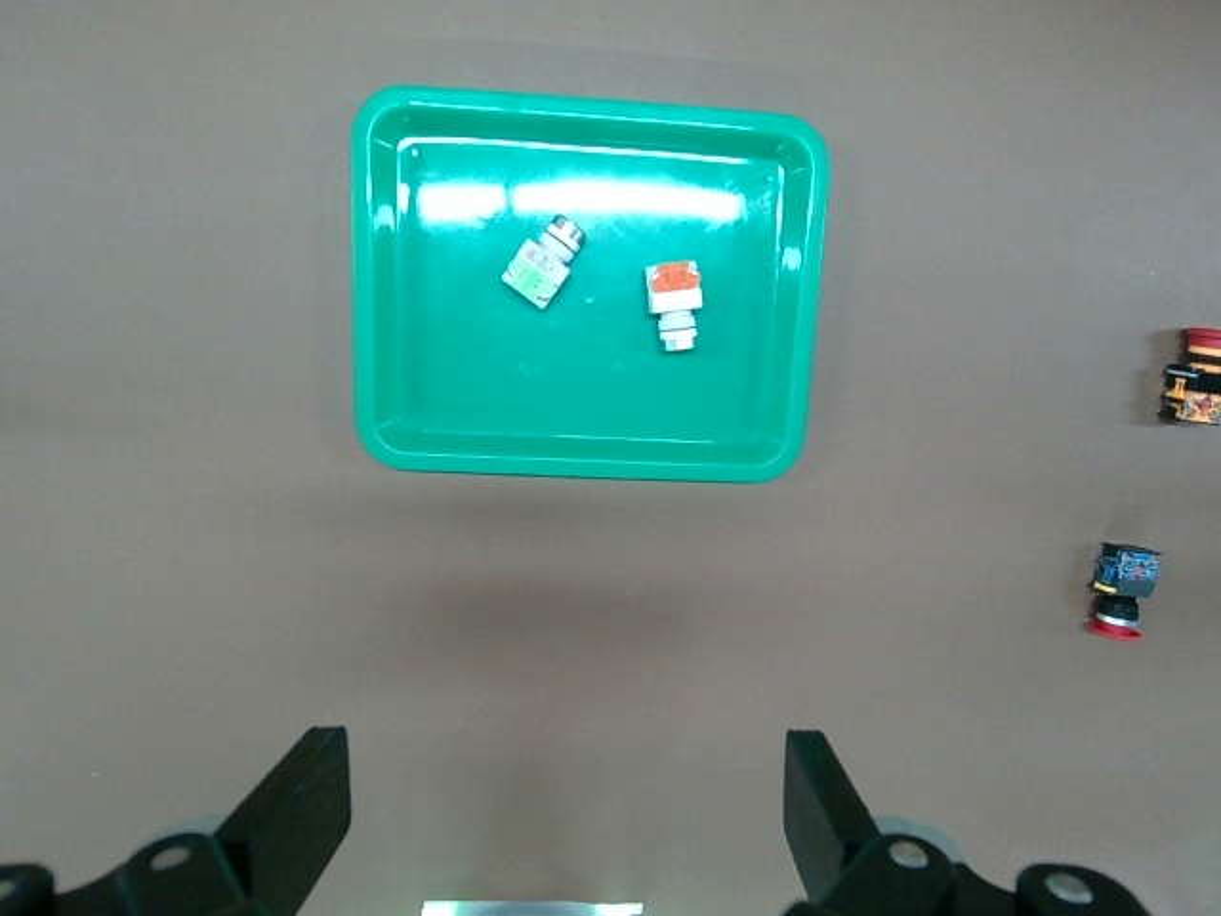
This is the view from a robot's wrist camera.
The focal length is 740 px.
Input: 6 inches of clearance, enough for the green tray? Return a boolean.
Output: false
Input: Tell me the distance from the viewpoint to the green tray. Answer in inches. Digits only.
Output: 22.2
